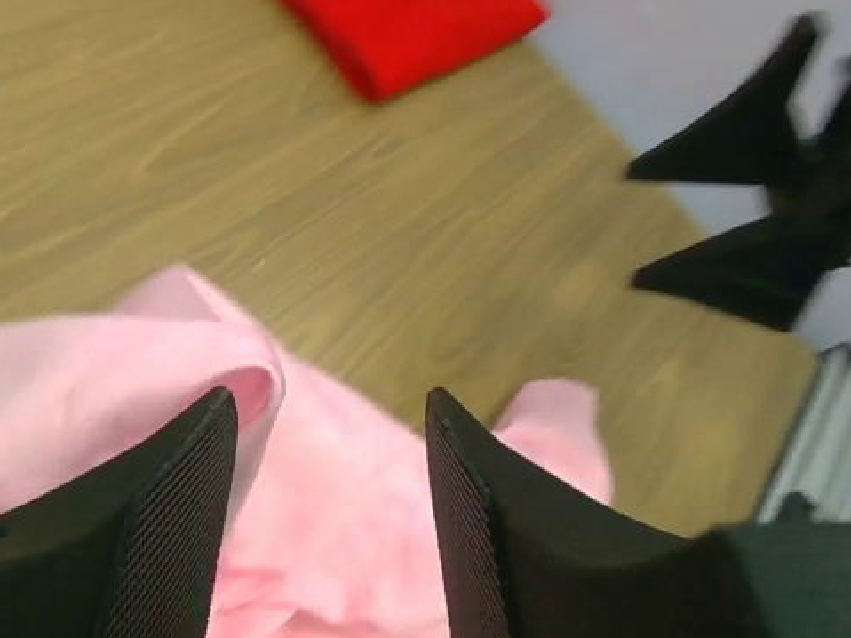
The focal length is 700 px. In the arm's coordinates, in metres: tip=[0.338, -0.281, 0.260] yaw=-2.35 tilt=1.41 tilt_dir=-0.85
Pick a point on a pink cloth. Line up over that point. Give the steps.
Pink cloth: at (299, 557)
Where the gripper would land: (148, 578)
Error right in the image: about 0.062 m
Error up in the image: about 0.006 m
Image right, in the arm's axes = (cos(yaw), sin(yaw)) = (cos(-2.35), sin(-2.35)) = (-0.703, -0.711)
Image up, in the arm's axes = (-sin(yaw), cos(yaw)) = (0.711, -0.703)
Move = error right * image right + error up * image up = 0.062 * (-0.703, -0.711) + 0.006 * (0.711, -0.703) = (-0.039, -0.048) m
New position = tip + move = (0.338, -0.281) + (-0.039, -0.048) = (0.299, -0.329) m
Length of the move = sqrt((-0.039)^2 + (-0.048)^2) = 0.062 m
Lined up before moving (within 0.02 m)? 0.062 >= 0.02, so no
